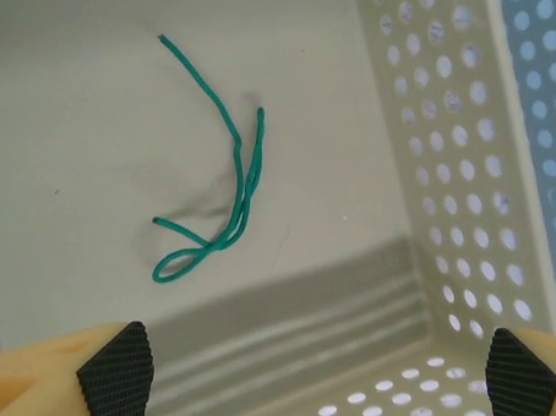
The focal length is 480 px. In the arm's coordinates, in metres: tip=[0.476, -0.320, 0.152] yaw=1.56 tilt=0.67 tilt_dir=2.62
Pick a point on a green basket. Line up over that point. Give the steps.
Green basket: at (464, 157)
Spot straight below the gripper: (218, 284)
Gap right in the picture ≈ 0.094 m
Gap up in the picture ≈ 0.056 m
Picture right, in the arm's axes = (cos(yaw), sin(yaw)) = (cos(1.56), sin(1.56)) = (0.011, 1.000)
Picture up, in the arm's axes = (-sin(yaw), cos(yaw)) = (-1.000, 0.011)
Move = gap right · picture right + gap up · picture up = 0.094 · (0.011, 1.000) + 0.056 · (-1.000, 0.011) = (-0.055, 0.095) m
New position = tip + move = (0.476, -0.320) + (-0.055, 0.095) = (0.421, -0.225) m
Distance to move = √((-0.055)² + 0.095²) = 0.110 m
Lined up already (within 0.02 m)? 0.110 ≥ 0.02, so no
